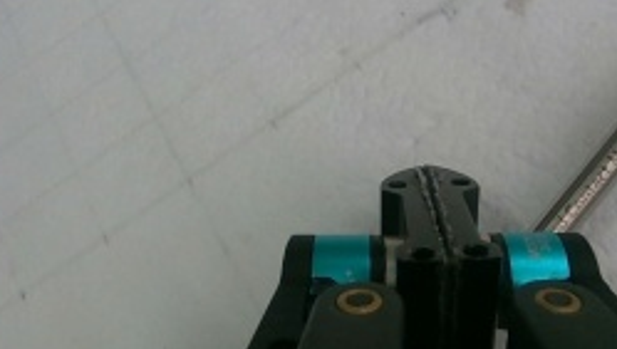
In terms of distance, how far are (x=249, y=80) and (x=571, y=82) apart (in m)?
0.074

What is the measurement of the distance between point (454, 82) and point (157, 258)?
78 millimetres

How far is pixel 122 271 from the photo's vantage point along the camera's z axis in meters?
0.128

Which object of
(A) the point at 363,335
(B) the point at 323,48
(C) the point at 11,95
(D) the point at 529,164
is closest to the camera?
(A) the point at 363,335

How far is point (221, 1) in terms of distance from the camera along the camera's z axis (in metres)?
0.145

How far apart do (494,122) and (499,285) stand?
5.0 cm

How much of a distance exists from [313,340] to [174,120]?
0.089 meters

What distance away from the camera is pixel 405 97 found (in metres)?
0.121

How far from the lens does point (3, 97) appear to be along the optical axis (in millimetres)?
156

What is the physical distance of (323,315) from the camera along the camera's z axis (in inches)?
2.57

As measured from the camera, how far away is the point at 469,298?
7.1 cm

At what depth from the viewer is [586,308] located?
0.062 m

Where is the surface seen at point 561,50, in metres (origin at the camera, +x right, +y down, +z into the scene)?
(0.055, -0.027, 0.113)

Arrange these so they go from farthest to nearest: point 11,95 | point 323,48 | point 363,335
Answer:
point 11,95 → point 323,48 → point 363,335

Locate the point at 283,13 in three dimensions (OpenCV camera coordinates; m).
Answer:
(-0.006, -0.040, 0.138)

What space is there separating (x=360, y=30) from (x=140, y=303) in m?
0.081

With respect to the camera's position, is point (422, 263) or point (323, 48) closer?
point (422, 263)

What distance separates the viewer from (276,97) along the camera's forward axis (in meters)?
0.131

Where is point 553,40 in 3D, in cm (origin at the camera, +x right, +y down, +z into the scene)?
(5.4, -3.0, 11.5)

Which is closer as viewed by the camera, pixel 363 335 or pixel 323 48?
pixel 363 335

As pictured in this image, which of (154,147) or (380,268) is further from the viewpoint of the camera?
(154,147)

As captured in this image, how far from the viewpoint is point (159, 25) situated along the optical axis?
14.9 centimetres
